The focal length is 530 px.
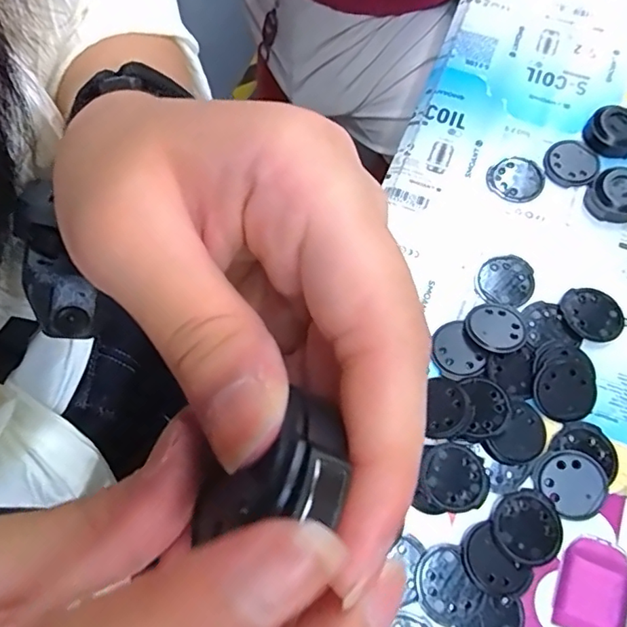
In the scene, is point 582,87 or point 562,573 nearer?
point 562,573

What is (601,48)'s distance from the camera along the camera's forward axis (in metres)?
0.335

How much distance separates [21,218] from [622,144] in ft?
0.978

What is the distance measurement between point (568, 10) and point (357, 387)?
1.236ft

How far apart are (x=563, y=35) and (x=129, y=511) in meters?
0.379

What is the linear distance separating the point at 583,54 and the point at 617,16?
3.9 centimetres

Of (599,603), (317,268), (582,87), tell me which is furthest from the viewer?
(582,87)

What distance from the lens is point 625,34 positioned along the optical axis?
33.5 centimetres

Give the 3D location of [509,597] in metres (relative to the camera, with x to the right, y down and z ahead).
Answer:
(0.082, 0.119, 0.223)

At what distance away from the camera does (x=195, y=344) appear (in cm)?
8.7

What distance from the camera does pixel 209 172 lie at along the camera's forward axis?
3.70 inches

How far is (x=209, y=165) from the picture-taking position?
0.306 feet

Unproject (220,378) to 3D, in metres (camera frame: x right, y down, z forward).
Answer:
(-0.014, 0.010, 0.083)

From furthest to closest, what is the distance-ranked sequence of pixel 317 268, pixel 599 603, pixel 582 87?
pixel 582 87 → pixel 599 603 → pixel 317 268

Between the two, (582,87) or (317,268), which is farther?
(582,87)

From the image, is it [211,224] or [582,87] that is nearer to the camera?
[211,224]

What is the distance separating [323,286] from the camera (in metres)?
0.085

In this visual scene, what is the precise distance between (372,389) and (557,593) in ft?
0.677

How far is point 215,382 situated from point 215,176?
0.119 feet

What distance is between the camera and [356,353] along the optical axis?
0.080 m

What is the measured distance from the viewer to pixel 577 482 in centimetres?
23.8

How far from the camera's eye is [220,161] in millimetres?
92

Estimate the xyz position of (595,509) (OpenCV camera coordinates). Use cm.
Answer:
(12.5, 8.7, 23.6)
